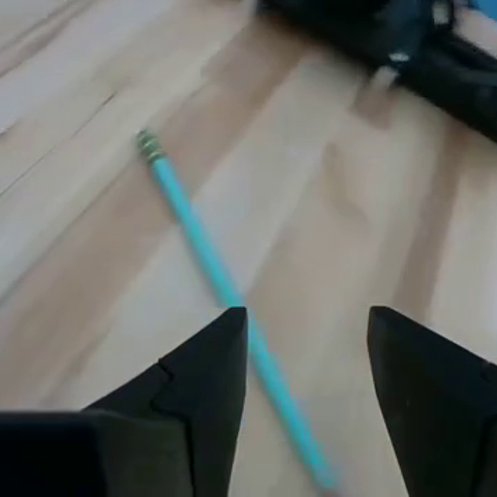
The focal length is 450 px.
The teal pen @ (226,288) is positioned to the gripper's left.
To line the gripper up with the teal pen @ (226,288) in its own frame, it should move 30 mm left and 29 mm down.
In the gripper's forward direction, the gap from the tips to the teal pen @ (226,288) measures 86 mm.
